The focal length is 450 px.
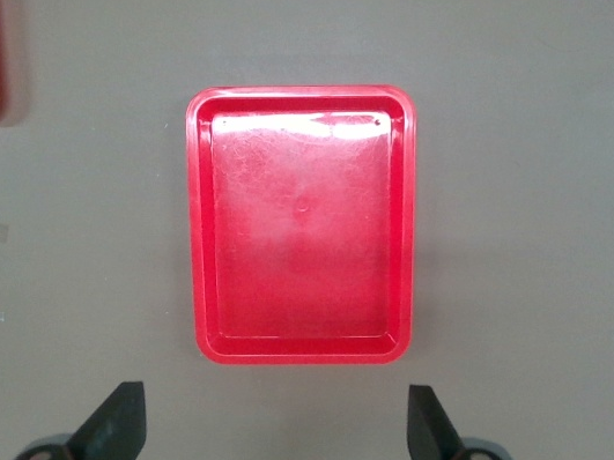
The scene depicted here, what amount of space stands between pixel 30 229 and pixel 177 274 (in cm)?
19.5

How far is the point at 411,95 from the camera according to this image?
536 millimetres

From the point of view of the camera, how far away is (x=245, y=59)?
0.53 m

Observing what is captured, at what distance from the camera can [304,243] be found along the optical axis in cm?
56.0

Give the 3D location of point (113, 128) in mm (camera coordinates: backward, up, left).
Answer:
(-548, 124, 237)

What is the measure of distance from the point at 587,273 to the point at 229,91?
496mm

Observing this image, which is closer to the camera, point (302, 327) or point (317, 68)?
point (317, 68)

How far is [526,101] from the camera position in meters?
0.53

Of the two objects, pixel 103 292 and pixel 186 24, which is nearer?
pixel 186 24

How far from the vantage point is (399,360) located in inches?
22.83

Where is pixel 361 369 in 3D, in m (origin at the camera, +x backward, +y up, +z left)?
(-0.583, -0.182, -0.071)

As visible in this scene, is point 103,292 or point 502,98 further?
point 103,292

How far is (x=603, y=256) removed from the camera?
0.56m

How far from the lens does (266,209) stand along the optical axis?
55.5 cm

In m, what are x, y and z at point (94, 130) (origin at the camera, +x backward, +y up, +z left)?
(-0.549, 0.123, 0.261)

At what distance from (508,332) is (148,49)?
1.871ft

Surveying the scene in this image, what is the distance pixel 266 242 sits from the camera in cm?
56.0

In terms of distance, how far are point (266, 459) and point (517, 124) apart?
1.778 ft

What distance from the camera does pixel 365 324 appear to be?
1.879 ft

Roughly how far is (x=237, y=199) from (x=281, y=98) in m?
0.13

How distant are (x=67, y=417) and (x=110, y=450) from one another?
0.58 m
